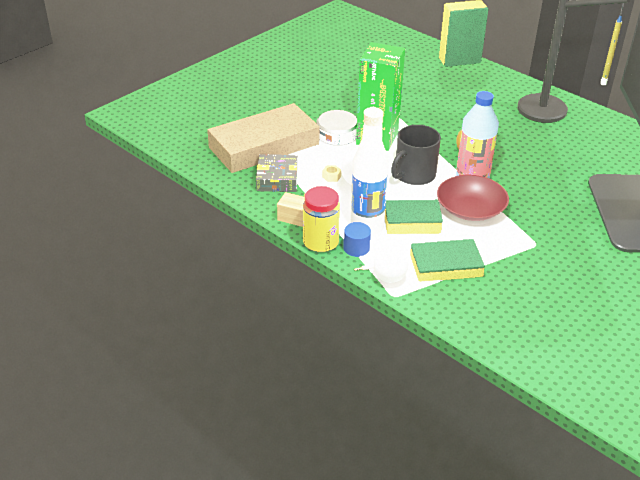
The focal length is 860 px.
1. Give me the range from the camera to the sponge near (446,260). Roughly is fine.
1.4 metres
2. which is deeper pixel (278,124) or pixel (7,401)
pixel (7,401)
3. How far does the camera sit from the box near (263,136)? Roughly is fine.
1.7 metres
4. Which one's further back, pixel (402,117) or the block near (291,209)?
pixel (402,117)
